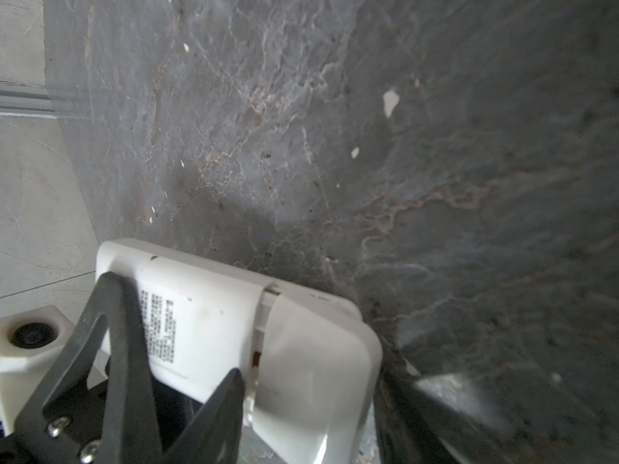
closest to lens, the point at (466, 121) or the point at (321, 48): the point at (466, 121)
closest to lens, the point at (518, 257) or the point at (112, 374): the point at (518, 257)
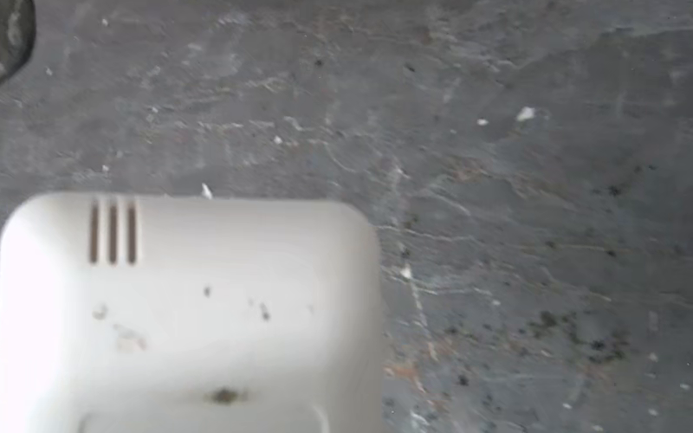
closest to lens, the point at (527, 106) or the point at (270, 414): the point at (270, 414)
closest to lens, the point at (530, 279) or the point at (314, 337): the point at (314, 337)
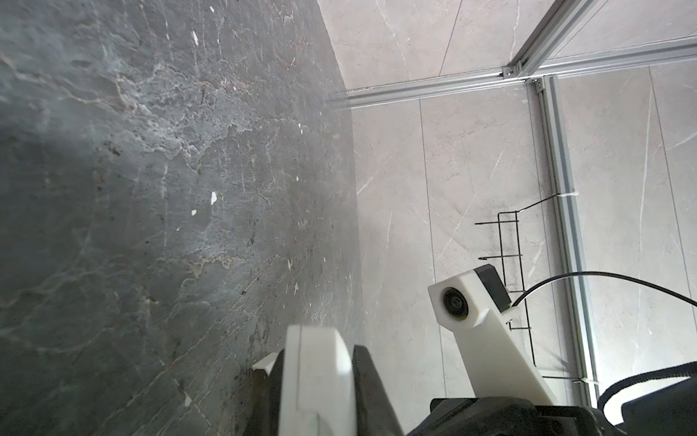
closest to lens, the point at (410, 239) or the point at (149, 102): the point at (149, 102)
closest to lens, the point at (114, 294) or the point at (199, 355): the point at (114, 294)
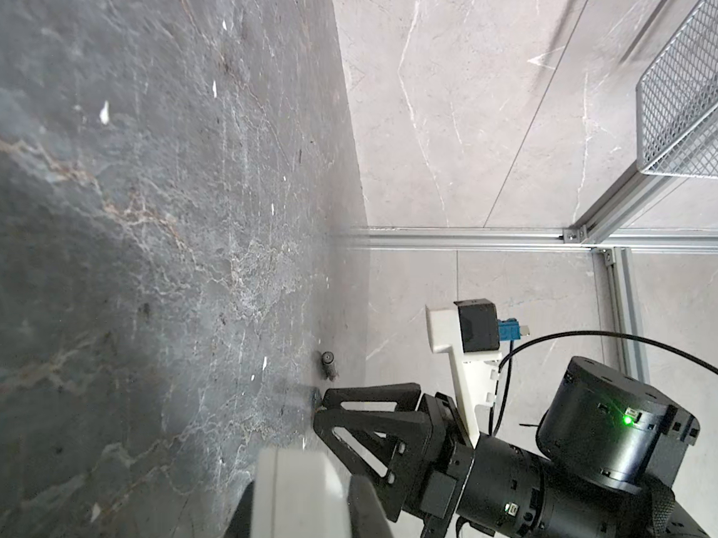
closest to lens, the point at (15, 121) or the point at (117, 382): the point at (15, 121)
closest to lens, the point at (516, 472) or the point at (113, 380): the point at (113, 380)
